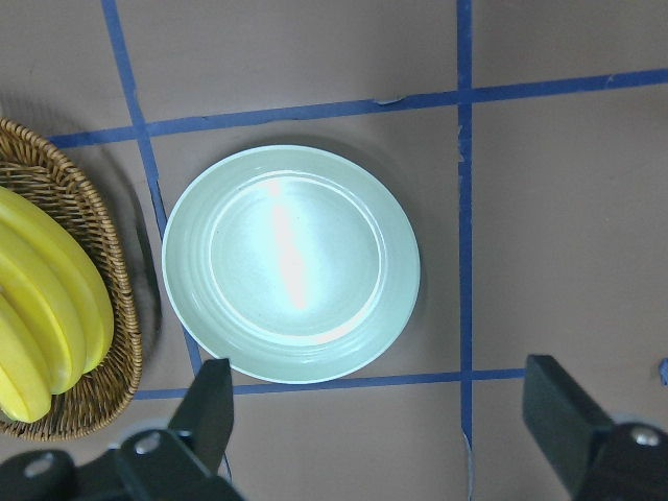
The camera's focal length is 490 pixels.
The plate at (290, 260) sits 24 centimeters from the gripper's fingertips.
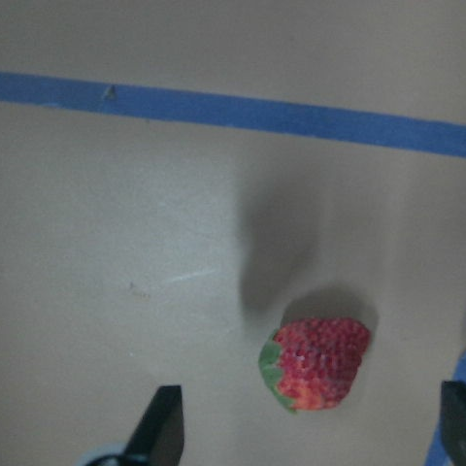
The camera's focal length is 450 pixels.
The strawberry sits 2 centimeters from the gripper's fingertips.
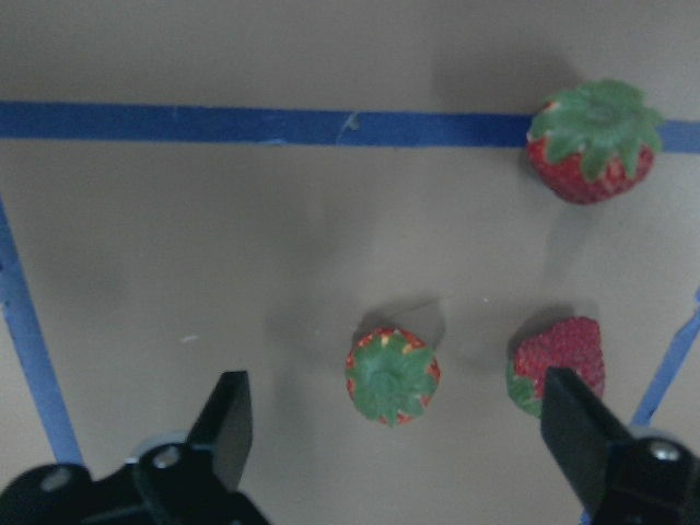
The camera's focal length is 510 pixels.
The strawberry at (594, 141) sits 9 centimeters from the gripper's fingertips.
